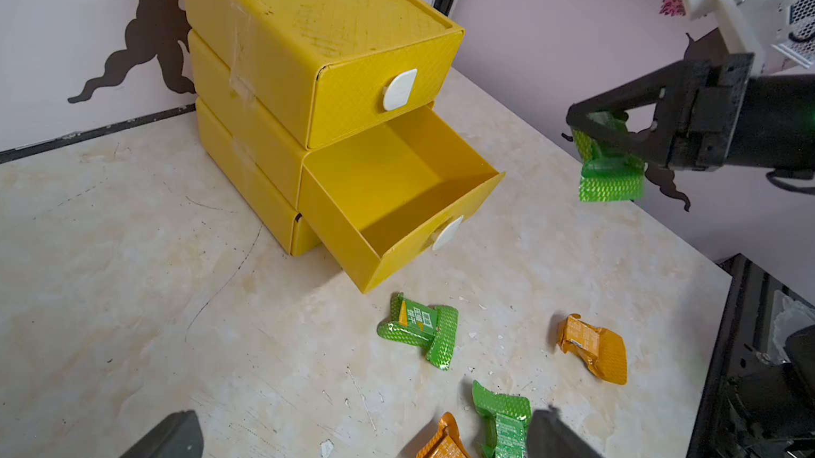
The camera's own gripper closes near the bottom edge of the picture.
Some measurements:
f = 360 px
sideways move needed to align with the top drawer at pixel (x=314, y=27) in millimeters? Use signs: + is right. -32
Ignoring left-right and up-down, how far ahead of the fingers along the gripper's axis is the green packet at pixel (x=424, y=327) in millimeters? 232
What is the lateral distance, with direction, from the gripper tips to the green packet at pixel (x=424, y=327) in millimeters? Positive means right. +73
How far into the scene is the top drawer, counting from the camera in millimeters? 280
State the up/down offset of the top drawer from the gripper's pointing line in the gripper's frame. Answer in millimeters. Positive means down. -94
